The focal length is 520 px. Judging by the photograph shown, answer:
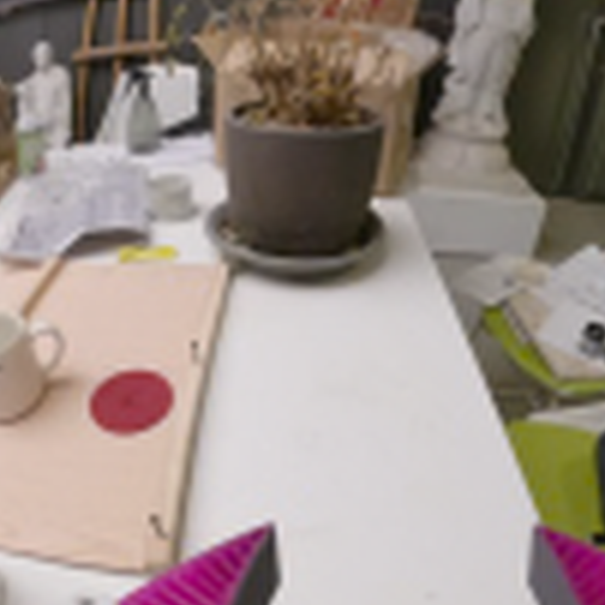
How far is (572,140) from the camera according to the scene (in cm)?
300.8

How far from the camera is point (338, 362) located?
585 mm

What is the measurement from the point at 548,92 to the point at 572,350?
2.475 m

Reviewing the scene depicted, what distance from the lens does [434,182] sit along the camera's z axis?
229.2cm

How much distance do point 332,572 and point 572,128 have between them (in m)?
3.384

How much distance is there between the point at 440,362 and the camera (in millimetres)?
590

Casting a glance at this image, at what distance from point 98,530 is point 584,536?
0.740m

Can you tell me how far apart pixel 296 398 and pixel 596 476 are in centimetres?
65.0

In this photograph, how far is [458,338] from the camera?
63.1 centimetres

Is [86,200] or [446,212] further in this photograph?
[446,212]

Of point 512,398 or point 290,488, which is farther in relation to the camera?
point 512,398

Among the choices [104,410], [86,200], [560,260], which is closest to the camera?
[104,410]

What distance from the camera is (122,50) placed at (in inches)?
92.05

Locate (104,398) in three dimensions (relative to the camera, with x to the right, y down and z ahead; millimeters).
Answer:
(-212, 95, 517)

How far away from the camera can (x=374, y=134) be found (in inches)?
26.39

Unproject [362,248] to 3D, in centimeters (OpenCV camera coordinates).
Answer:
(8.2, -7.7, 73.4)

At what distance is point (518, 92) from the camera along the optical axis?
2836mm
